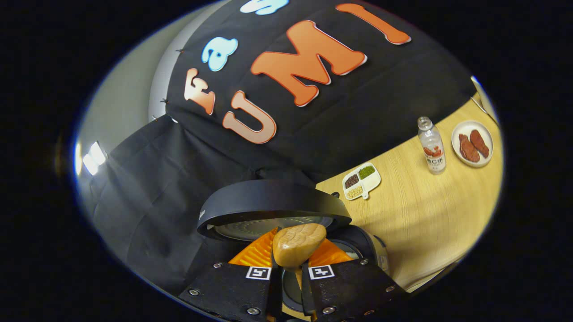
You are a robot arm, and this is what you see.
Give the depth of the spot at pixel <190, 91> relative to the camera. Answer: 60.9 centimeters
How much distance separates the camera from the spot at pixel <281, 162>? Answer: 87.3 centimeters
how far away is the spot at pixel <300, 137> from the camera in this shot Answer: 67.8 centimeters
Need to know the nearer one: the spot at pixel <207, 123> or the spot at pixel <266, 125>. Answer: the spot at pixel <266, 125>
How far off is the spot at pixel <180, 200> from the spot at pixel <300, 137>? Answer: 82.6 centimeters
